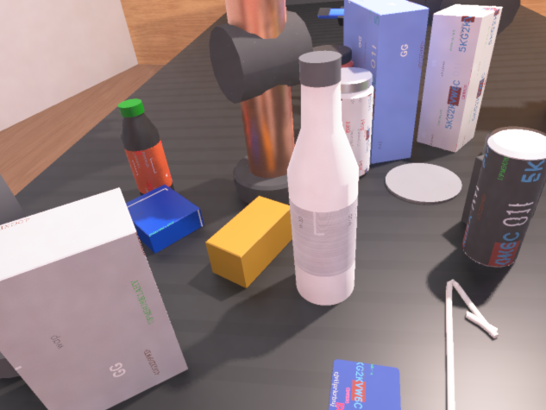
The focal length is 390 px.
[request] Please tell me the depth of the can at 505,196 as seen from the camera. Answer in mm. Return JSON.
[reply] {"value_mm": 358}
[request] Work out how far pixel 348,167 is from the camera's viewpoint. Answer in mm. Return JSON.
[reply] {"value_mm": 313}
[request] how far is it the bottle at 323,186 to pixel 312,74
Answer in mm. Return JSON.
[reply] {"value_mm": 85}
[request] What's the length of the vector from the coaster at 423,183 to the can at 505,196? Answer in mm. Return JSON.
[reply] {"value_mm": 182}
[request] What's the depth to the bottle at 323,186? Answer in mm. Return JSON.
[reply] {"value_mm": 310}
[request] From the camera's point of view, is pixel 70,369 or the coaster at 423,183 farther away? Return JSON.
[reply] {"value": "coaster at 423,183"}
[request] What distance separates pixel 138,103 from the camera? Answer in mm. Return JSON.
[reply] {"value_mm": 505}
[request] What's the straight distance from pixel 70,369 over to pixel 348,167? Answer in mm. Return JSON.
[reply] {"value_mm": 257}
